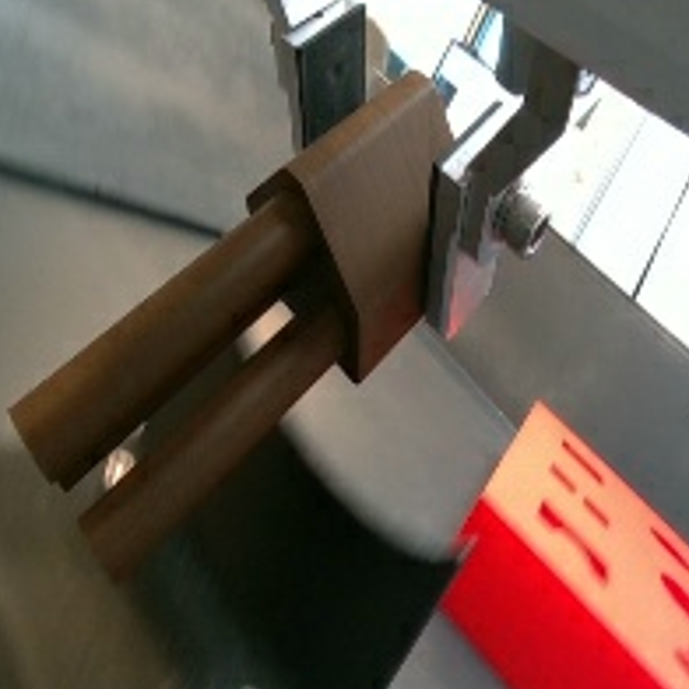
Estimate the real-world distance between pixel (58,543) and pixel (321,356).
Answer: I get 99 mm.
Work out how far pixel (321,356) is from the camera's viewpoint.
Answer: That's 123 mm.
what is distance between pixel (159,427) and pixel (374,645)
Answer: Somewhere around 106 mm.
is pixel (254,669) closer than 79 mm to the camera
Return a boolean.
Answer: False
